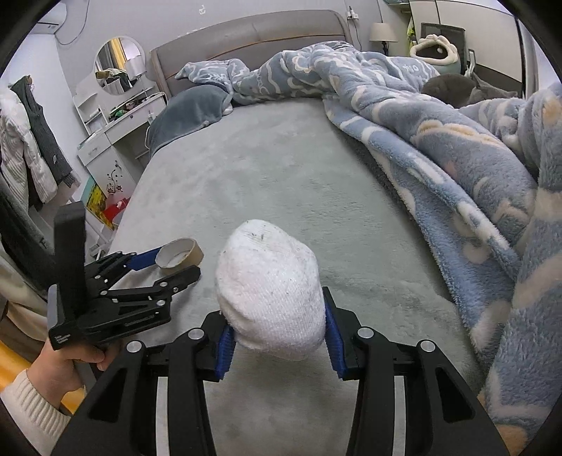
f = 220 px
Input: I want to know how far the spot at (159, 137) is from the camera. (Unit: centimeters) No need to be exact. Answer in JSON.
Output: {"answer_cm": 73}
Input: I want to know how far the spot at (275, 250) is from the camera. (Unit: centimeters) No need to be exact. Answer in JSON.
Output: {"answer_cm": 9}
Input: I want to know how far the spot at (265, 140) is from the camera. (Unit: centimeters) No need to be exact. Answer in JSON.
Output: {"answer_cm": 43}
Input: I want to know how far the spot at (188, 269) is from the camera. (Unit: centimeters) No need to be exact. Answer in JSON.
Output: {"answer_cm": 20}
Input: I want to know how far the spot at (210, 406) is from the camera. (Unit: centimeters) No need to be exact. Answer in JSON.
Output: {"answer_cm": 12}
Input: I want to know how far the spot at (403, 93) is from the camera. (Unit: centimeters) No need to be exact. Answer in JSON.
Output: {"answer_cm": 27}
